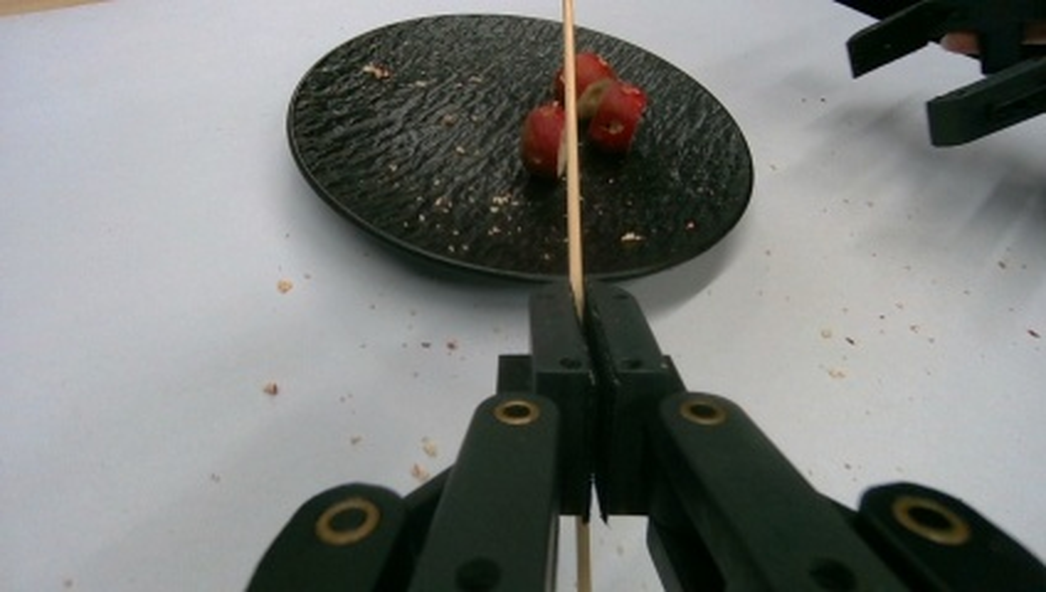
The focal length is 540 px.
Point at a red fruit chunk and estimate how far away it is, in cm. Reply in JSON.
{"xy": [622, 104], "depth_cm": 23.7}
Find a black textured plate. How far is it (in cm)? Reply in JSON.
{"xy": [413, 102], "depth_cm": 26.0}
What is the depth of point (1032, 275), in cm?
25.1
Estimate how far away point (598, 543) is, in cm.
14.8
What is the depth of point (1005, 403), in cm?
19.9
